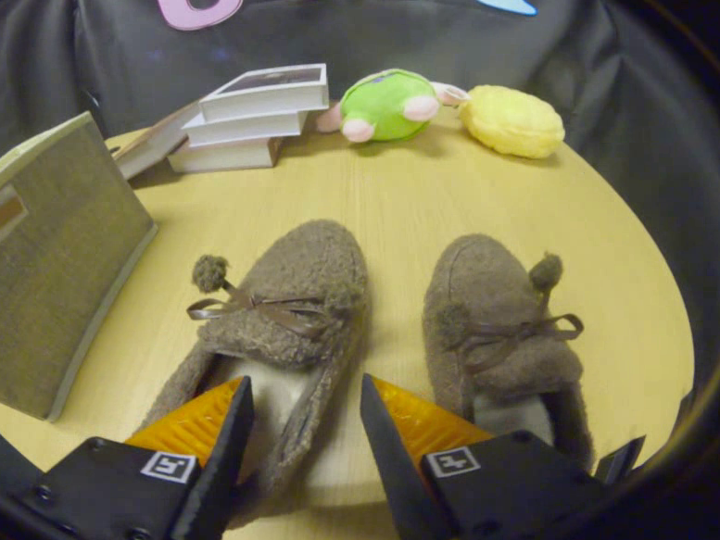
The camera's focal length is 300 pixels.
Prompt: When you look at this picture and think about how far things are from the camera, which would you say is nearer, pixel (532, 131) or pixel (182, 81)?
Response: pixel (532, 131)

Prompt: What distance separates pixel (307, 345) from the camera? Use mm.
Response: 136 millimetres

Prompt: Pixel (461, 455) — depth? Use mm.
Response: 71 millimetres

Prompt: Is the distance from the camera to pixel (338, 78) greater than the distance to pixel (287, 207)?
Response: yep

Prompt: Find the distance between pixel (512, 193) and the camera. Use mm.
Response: 327 millimetres

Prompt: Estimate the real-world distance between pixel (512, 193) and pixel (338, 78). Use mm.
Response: 594 millimetres

